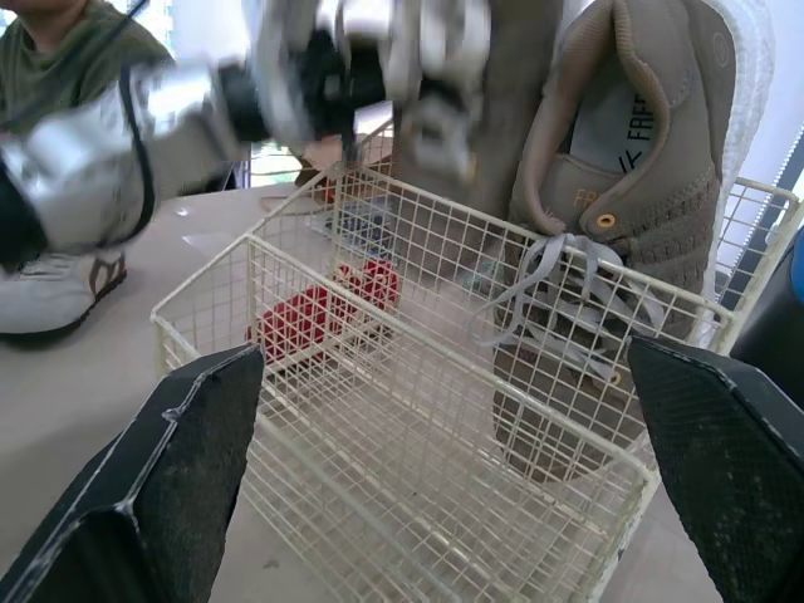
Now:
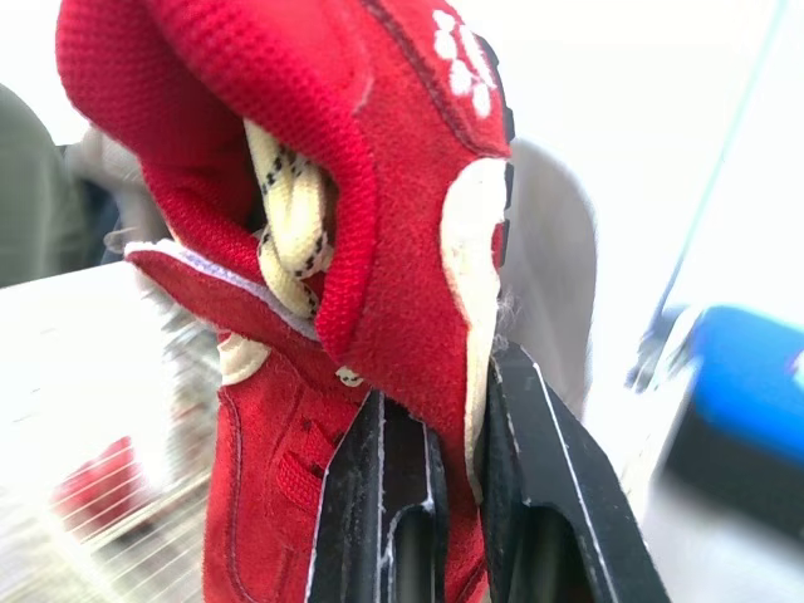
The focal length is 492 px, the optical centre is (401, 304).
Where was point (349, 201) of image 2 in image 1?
moved
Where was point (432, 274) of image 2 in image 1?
moved
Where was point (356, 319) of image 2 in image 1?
moved
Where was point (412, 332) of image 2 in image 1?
moved
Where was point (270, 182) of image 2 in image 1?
moved
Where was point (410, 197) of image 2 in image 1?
moved
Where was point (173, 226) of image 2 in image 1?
moved
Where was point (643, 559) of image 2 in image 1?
on the gripper
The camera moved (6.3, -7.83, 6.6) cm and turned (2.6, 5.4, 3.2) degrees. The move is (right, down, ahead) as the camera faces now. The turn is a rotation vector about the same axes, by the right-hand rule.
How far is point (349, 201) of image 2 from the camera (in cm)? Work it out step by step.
Match in image 1: it moved, so can't triangulate
Depth ≈ 5.9 cm
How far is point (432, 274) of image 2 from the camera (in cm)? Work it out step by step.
Match in image 1: it moved, so can't triangulate
Depth ≈ 6.2 cm
